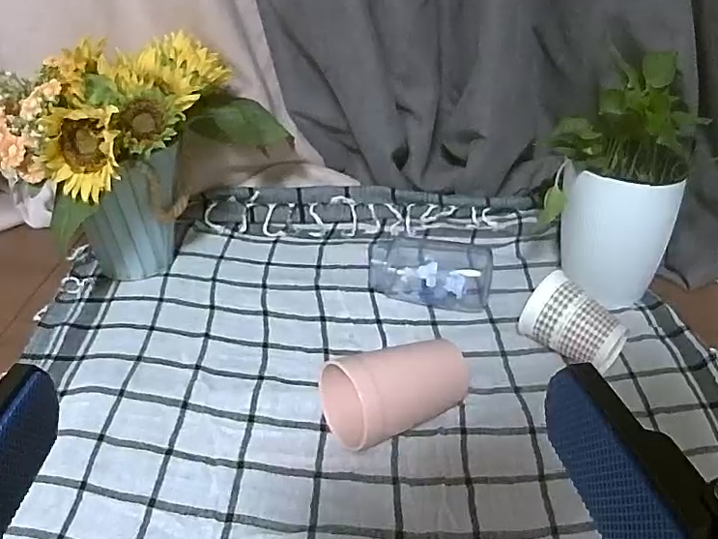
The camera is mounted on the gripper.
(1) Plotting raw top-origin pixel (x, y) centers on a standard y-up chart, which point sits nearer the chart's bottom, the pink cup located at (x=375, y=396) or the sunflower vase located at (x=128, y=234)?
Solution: the sunflower vase
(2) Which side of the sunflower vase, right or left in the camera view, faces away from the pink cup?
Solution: left
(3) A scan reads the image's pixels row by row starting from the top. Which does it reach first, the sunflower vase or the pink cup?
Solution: the sunflower vase
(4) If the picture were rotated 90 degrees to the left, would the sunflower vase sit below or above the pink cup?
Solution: below
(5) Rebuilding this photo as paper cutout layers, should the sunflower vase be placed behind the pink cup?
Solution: yes
